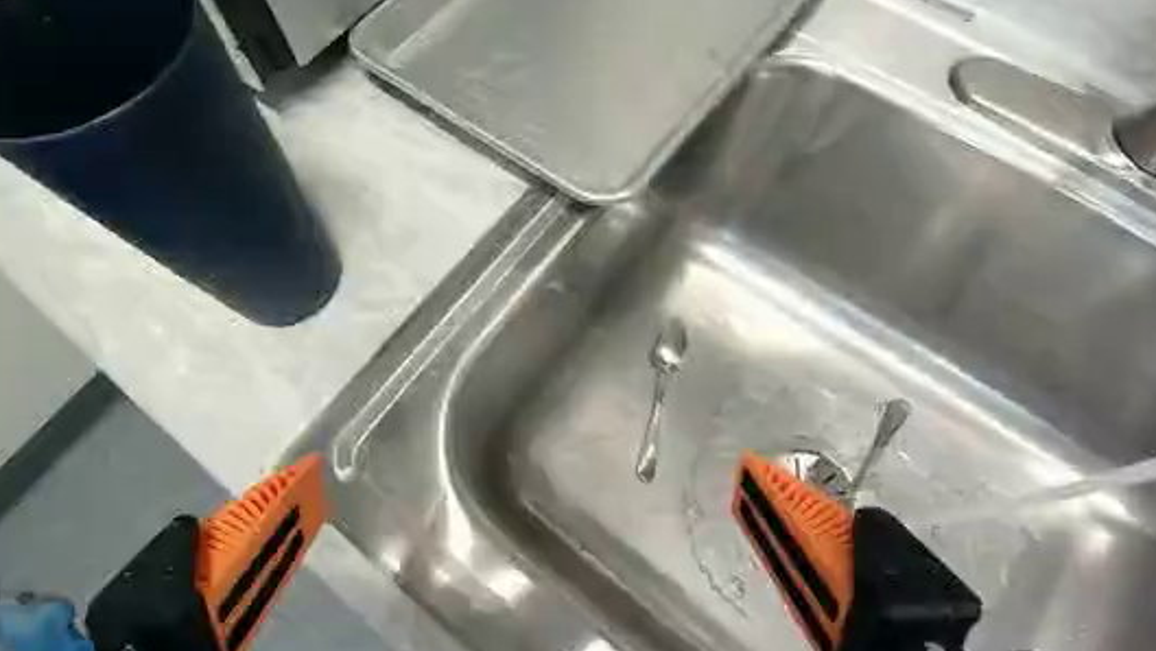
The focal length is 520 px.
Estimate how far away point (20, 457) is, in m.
1.119
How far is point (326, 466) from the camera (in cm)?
29.3
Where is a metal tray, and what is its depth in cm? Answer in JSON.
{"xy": [615, 9], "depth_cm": 39.5}
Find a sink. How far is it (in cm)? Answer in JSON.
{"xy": [942, 239], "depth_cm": 41.3}
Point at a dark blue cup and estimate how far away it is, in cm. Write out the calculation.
Pixel: (210, 184)
Opposite edges: (104, 225), (225, 48)
Size in the image = √((225 − 104)² + (225 − 48)²) = 214 px
Real size ≈ 8.1 cm
Distance from the camera = focal length × real size / size in the image = 520 × 8.1 / 214 = 19.7 cm
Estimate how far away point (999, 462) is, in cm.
47.3
